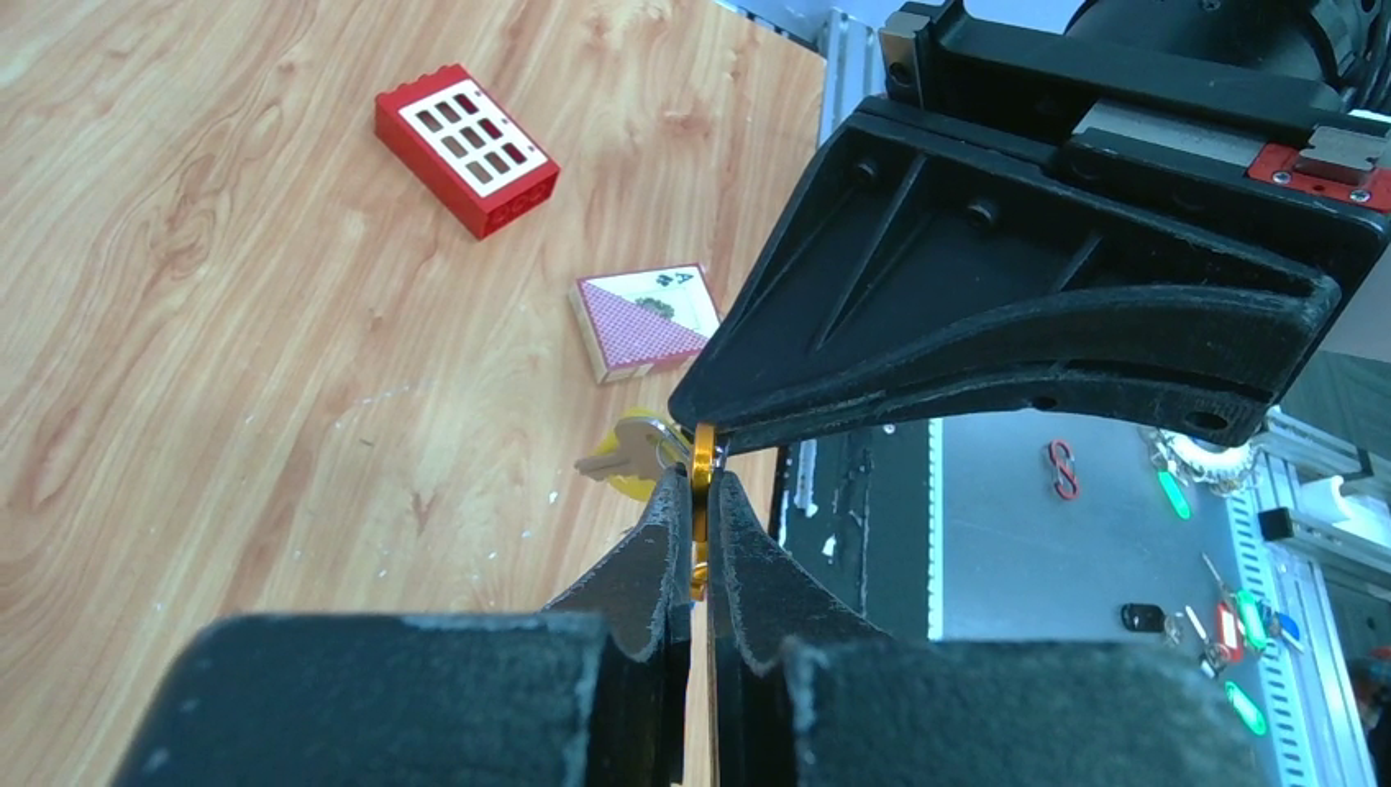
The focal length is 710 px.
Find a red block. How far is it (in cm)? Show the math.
Pixel: (446, 130)
Opposite edges: (404, 86), (525, 210)
Span in pixels = √((525 - 404)² + (210 - 86)²) = 173 px
True span ≈ 10.1 cm
Depth = focal length · true span / span in pixels = 710 · 10.1 / 173 = 41.5 cm
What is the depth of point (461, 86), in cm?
44.5
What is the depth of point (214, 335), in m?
0.365
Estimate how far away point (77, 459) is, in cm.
32.3
